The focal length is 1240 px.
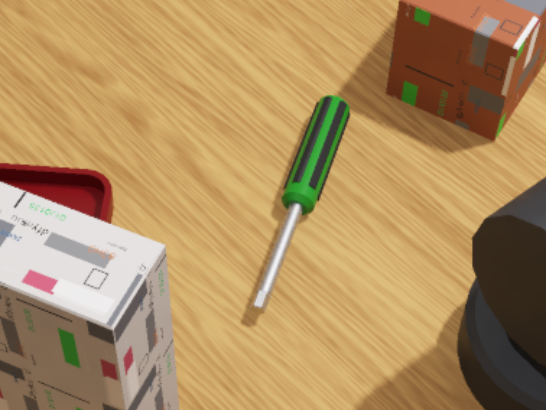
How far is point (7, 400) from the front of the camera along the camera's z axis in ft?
1.619

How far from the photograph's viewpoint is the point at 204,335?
0.621 metres

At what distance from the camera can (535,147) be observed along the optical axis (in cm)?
70.2

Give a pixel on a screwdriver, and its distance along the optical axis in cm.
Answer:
[305,184], 65.9 cm

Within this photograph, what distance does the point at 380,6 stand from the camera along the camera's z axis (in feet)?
2.524

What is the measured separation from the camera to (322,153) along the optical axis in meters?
0.672

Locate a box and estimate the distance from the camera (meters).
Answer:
(494, 3), 0.666 meters

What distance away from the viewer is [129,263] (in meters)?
0.424

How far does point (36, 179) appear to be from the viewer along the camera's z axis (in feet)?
2.208
